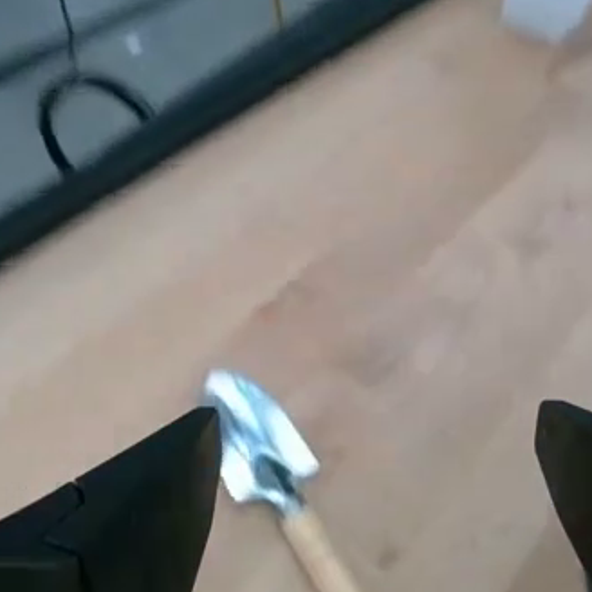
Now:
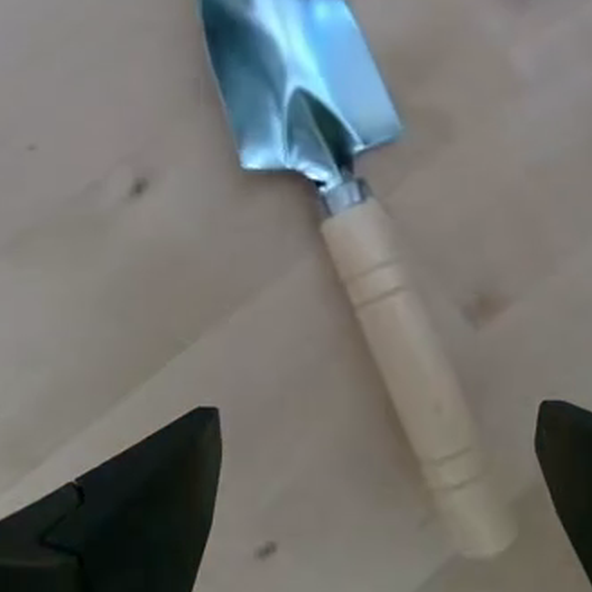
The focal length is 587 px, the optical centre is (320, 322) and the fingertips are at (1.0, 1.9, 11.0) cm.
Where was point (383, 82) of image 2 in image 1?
[305, 443]
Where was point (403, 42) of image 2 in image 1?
[314, 419]
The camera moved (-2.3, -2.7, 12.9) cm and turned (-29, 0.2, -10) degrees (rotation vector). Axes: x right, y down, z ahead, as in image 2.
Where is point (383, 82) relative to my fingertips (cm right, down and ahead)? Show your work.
In image 1: (305, 443)
Lens distortion: small
Without the rotation = (305, 443) rotated by (29, -0.2, 10) degrees = (308, 135)
Parallax in x = 308 - 383 = -75 px
Pixels from centre = 308 - 320 = -12 px
Depth = (focal length * move right - pixels from centre * move ahead) / parallax = (587 * (-2.3) - (-12) * 12.9) / (-75) = (-1350.1 - (-154.8)) / (-75) = -1195.3 / (-75) = 15.9 cm
Right of the camera = (x - centre x) * depth / focal length = (383 - 320) * 15.9 / 587 = 1.7 cm
Down from the camera = (y - centre y) * depth / focal length = (82 - 322) * 15.9 / 587 = -6.5 cm
Offset = (right, down, depth) - fingertips = (1.7, -6.5, 15.9) - (1.0, 1.9, 11.0) = (0.7, -8.4, 4.9) cm
Between the fingers? no
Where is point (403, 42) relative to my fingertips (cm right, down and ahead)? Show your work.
In image 1: (314, 419)
Lens distortion: small
Without the rotation = (314, 419) rotated by (29, -0.2, 10) degrees = (321, 111)
Parallax in x = 321 - 403 = -82 px
Pixels from centre = 321 - 320 = 1 px
Depth = (focal length * move right - pixels from centre * move ahead) / parallax = (587 * (-2.3) - 1 * 12.9) / (-82) = (-1350.1 - 12.9) / (-82) = -1363 / (-82) = 16.6 cm
Right of the camera = (x - centre x) * depth / focal length = (403 - 320) * 16.6 / 587 = 2.3 cm
Down from the camera = (y - centre y) * depth / focal length = (42 - 322) * 16.6 / 587 = -7.9 cm
Offset = (right, down, depth) - fingertips = (2.3, -7.9, 16.6) - (1.0, 1.9, 11.0) = (1.3, -9.8, 5.6) cm
Between the fingers? no
